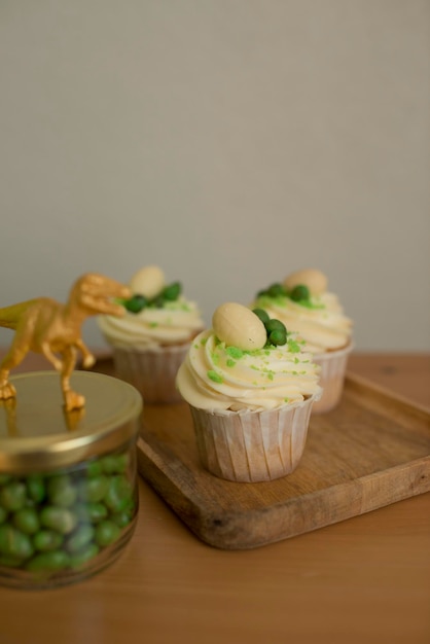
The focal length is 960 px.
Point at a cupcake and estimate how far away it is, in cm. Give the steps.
Pixel: (248, 395)
Endpoints: (238, 305), (258, 479)
Apparent size = √((258 - 238)² + (479 - 305)²) = 175 px
Physical size ≈ 8.7 cm
Distance = focal length · physical size / apparent size = 960 · 8.7 / 175 = 47.7 cm
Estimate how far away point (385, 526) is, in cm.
44.5
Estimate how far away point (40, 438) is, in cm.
38.5
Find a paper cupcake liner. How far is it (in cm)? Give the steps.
Pixel: (252, 441)
Endpoints: (198, 448), (307, 434)
Apparent size = √((307 - 198)² + (448 - 434)²) = 110 px
Physical size ≈ 5.4 cm
Distance = focal length · physical size / apparent size = 960 · 5.4 / 110 = 47.1 cm
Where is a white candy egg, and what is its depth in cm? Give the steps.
Pixel: (239, 327)
Endpoints: (214, 312), (264, 343)
Apparent size = √((264 - 214)² + (343 - 312)²) = 59 px
Physical size ≈ 2.9 cm
Distance = focal length · physical size / apparent size = 960 · 2.9 / 59 = 47.2 cm
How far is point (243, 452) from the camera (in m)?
0.47
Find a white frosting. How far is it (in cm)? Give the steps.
Pixel: (245, 376)
Endpoints: (177, 374), (318, 378)
Apparent size = √((318 - 177)² + (378 - 374)²) = 141 px
Physical size ≈ 6.9 cm
Distance = focal length · physical size / apparent size = 960 · 6.9 / 141 = 47.0 cm
